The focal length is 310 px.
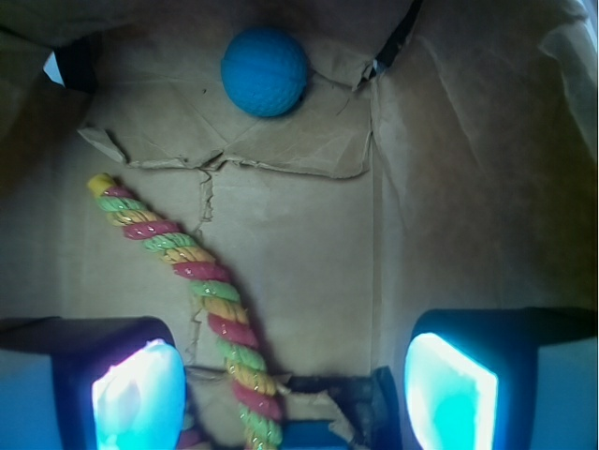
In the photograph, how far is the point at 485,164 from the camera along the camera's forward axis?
103mm

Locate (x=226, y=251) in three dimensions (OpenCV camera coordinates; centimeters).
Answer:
(-3.0, 1.1, 15.7)

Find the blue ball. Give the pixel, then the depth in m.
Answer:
[264, 72], 0.136 m

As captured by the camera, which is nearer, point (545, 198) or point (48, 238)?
point (545, 198)

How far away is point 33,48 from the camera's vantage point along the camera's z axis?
0.103 meters

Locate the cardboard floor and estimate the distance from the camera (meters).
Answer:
(299, 234), 0.158 meters

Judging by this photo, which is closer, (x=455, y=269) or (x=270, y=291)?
(x=455, y=269)

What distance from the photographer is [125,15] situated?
12.6 cm

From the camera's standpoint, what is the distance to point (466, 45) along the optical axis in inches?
3.49

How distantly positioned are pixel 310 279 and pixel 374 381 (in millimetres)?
60

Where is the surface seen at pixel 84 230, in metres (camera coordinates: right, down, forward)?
(-0.107, 0.001, 0.159)

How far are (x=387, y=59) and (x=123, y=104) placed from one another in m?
0.136

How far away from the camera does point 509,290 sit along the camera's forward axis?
0.327ft

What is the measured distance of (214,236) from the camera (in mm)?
158

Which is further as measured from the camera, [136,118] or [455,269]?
[136,118]

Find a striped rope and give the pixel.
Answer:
[206, 273]

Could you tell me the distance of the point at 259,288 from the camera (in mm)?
156

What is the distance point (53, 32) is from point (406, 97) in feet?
0.493

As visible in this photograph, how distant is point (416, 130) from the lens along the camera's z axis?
0.140 metres

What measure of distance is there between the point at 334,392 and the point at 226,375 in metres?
0.053
